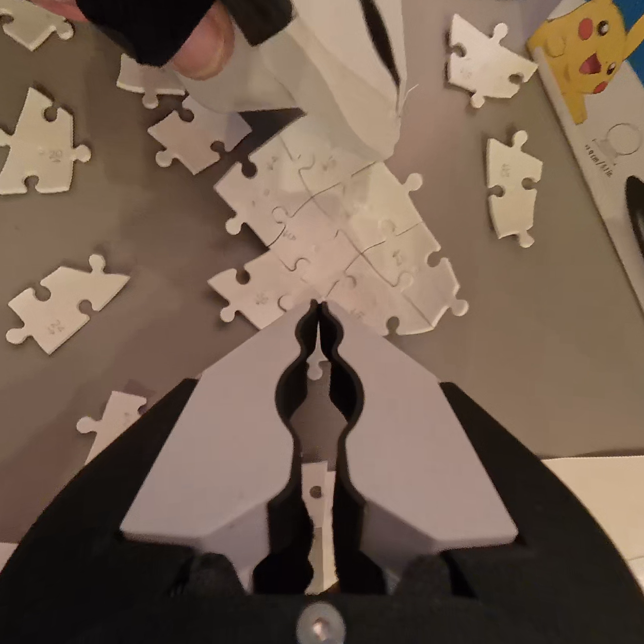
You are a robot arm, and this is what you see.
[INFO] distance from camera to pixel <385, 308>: 15.9 cm.
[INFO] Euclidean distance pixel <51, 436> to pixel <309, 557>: 10.9 cm.
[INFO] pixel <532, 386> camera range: 17.6 cm.
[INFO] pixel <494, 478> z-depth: 7.2 cm.
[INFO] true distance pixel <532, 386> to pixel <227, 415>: 14.3 cm.
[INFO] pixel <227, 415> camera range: 8.5 cm.
